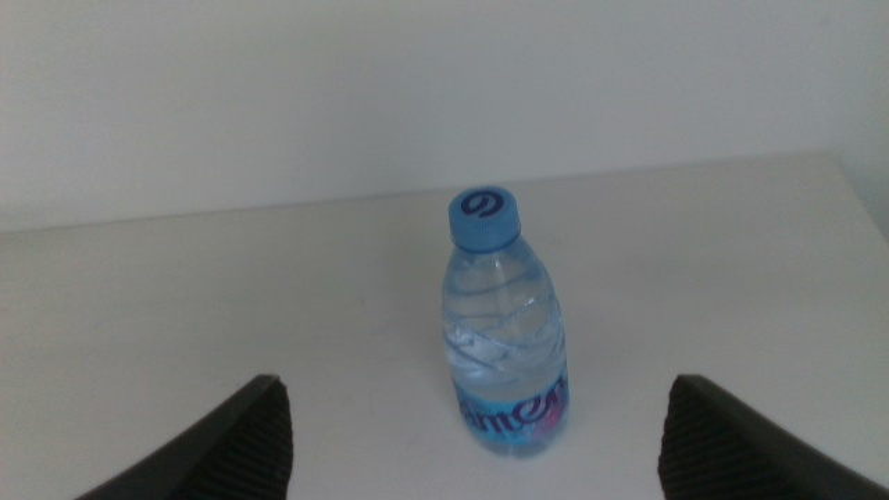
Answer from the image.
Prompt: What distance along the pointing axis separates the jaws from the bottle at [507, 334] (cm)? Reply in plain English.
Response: Along the gripper's pointing direction, the bottle at [507, 334] lies ahead of the fingertips by 16.0 cm.

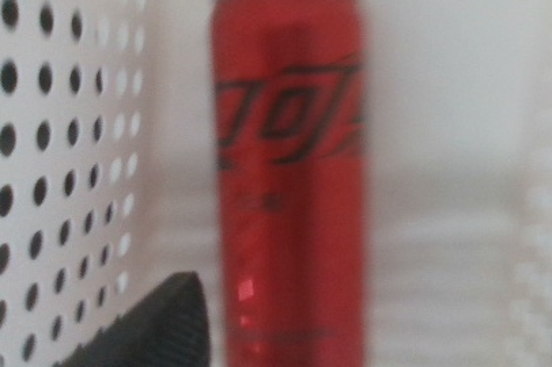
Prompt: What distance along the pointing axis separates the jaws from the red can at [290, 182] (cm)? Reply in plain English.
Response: Along the gripper's pointing direction, the red can at [290, 182] lies ahead of the fingertips by 7.8 cm.

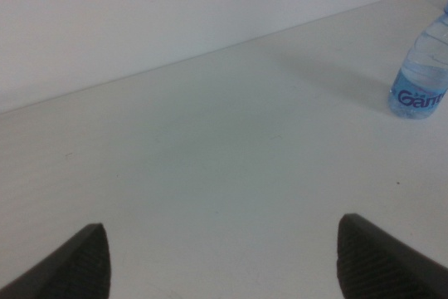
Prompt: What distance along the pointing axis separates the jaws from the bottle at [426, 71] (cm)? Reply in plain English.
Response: Along the gripper's pointing direction, the bottle at [426, 71] lies ahead of the fingertips by 36.7 cm.

